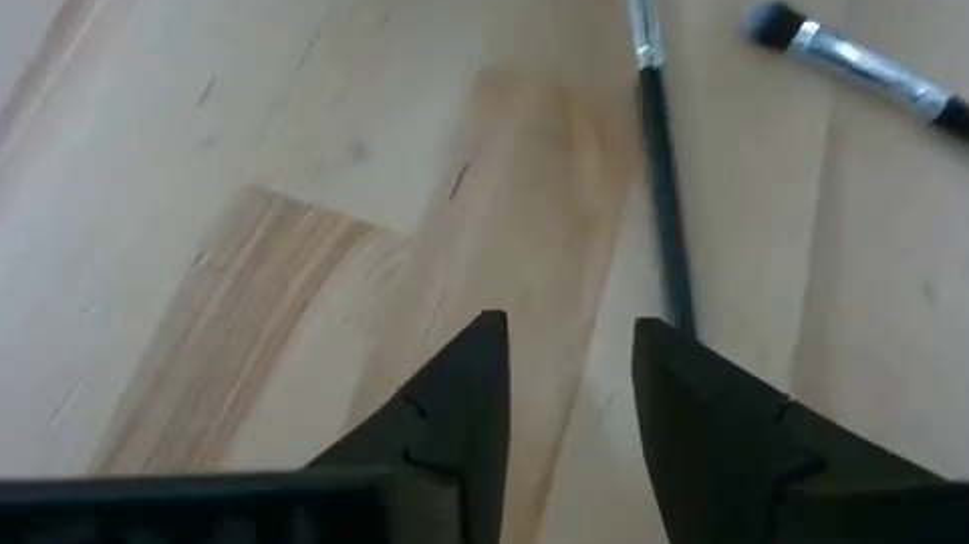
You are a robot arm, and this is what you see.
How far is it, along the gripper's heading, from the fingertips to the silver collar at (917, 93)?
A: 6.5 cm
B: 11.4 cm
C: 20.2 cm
A
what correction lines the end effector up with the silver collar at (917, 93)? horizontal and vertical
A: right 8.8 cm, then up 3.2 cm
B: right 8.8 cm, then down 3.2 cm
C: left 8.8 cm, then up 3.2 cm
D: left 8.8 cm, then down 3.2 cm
A
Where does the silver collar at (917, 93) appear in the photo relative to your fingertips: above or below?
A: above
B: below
A
